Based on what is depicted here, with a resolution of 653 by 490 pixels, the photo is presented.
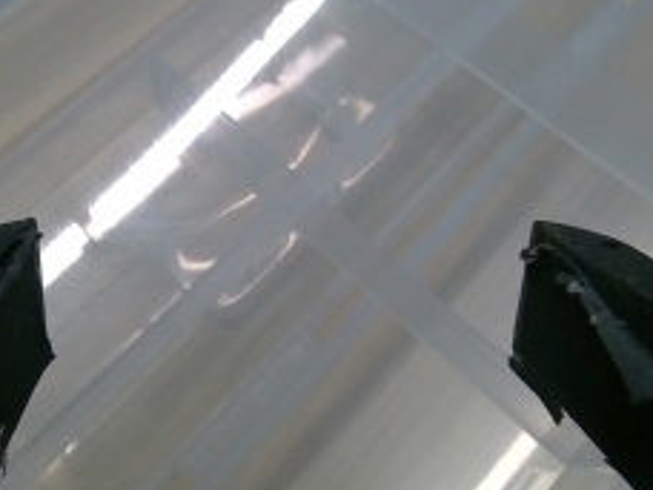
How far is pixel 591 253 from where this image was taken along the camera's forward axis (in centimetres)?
9.2

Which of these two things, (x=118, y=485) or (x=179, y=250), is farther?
(x=179, y=250)

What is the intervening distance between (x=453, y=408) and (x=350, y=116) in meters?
0.150

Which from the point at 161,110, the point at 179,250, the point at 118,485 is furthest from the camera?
the point at 161,110

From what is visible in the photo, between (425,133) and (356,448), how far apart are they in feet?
0.526

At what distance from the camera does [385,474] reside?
267 mm

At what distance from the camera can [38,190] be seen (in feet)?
0.930

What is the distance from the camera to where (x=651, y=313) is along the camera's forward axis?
0.080 metres

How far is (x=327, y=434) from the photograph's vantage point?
26.9cm

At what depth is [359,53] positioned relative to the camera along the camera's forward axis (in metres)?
0.342

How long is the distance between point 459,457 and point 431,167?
0.449ft

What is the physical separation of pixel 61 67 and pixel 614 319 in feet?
0.993

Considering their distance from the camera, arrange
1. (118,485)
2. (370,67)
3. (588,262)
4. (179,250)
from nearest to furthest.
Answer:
(588,262), (118,485), (179,250), (370,67)

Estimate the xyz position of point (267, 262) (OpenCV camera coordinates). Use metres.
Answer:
(-0.028, 0.008, 0.291)

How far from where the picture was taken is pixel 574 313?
90mm

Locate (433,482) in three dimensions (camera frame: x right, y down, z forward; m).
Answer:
(0.043, 0.098, 0.270)

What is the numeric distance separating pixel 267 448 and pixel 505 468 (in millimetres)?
100

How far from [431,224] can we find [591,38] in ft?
0.508

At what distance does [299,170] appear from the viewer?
1.020ft

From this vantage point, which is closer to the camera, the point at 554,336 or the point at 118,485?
the point at 554,336

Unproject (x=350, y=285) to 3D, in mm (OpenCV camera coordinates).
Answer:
(10, 18, 295)

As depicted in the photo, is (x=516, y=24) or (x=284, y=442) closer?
(x=284, y=442)

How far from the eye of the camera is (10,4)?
317mm
